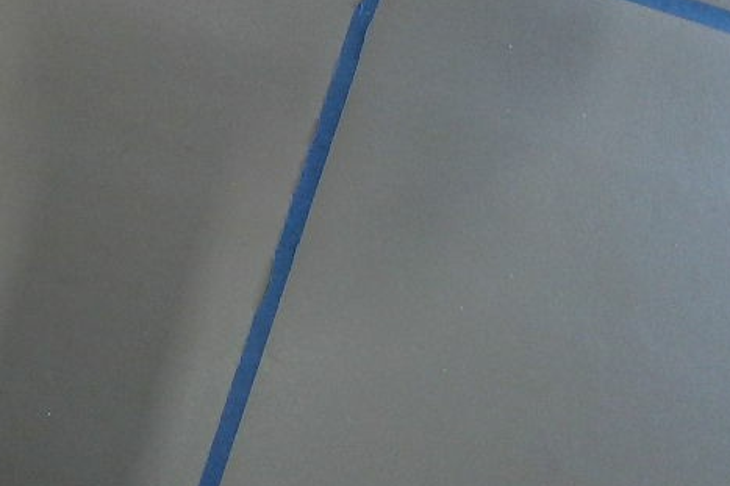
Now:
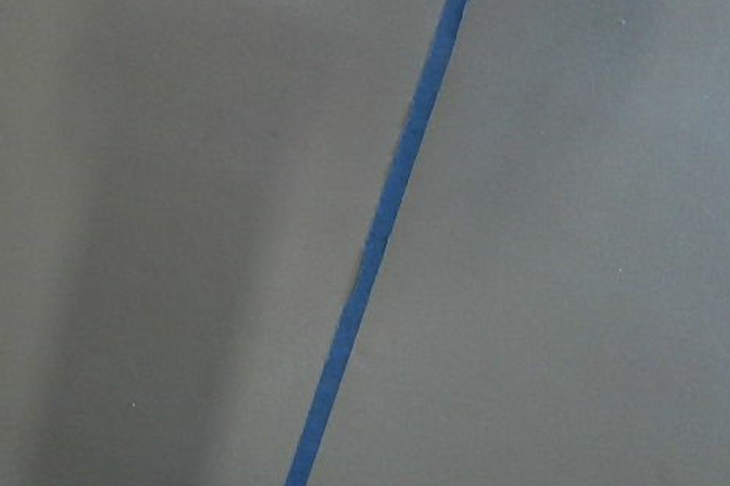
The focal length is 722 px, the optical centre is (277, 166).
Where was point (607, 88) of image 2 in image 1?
[496, 107]
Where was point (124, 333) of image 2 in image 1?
[40, 343]
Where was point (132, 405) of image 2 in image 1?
[48, 414]
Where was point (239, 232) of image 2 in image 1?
[155, 242]
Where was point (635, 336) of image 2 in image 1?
[525, 338]
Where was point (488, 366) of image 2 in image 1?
[391, 369]
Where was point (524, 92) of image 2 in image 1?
[421, 110]
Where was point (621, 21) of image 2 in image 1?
[508, 45]
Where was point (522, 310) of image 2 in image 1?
[422, 314]
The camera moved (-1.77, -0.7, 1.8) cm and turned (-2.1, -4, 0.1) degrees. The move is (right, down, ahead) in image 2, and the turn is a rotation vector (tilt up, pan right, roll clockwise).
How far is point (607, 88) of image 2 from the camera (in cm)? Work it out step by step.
Match in image 1: (496, 107)
Lens distortion: small
Without the rotation = (496, 107) rotated by (2.1, 4, -0.1) degrees = (553, 78)
Parallax in x = 553 − 607 = -54 px
Pixels from centre = 553 − 277 = 276 px
Depth = (focal length × move right − pixels from centre × move ahead) ÷ parallax = (722 × (-1.77) − 276 × 1.8) ÷ (-54) = (-1277.94 − 496.8) ÷ (-54) = -1774.74 ÷ (-54) = 32.9 cm
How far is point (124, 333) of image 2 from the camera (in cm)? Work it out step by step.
Match in image 1: (40, 343)
Lens distortion: small
Without the rotation = (40, 343) rotated by (2.1, 4, -0.1) degrees = (97, 312)
Parallax in x = 97 − 124 = -27 px
Pixels from centre = 97 − 277 = -180 px
Depth = (focal length × move right − pixels from centre × move ahead) ÷ parallax = (722 × (-1.77) − (-180) × 1.8) ÷ (-27) = (-1277.94 − (-324)) ÷ (-27) = -953.94 ÷ (-27) = 35.3 cm
